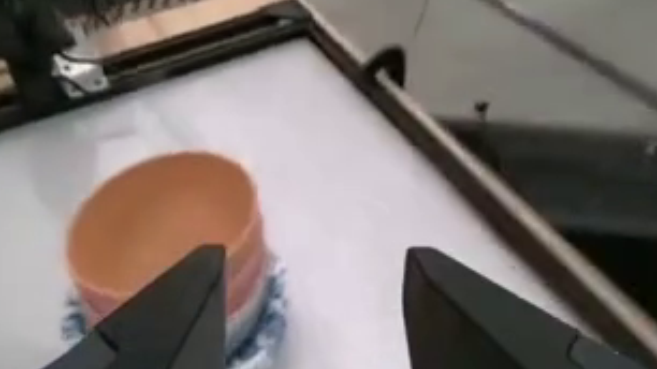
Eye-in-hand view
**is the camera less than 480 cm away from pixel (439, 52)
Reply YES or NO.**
YES.

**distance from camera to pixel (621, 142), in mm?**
1183

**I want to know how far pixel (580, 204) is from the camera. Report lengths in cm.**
108.1

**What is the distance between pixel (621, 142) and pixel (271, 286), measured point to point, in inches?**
32.2

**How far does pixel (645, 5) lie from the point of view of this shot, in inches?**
105.9

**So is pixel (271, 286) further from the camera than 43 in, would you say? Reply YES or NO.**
NO.

